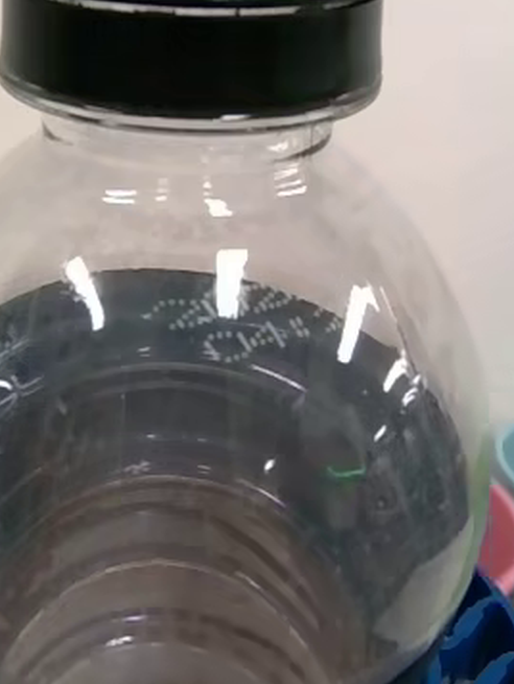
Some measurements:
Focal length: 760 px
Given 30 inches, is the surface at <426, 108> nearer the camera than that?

Yes.

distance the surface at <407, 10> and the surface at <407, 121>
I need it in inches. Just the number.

2.2

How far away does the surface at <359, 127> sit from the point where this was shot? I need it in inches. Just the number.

15.2

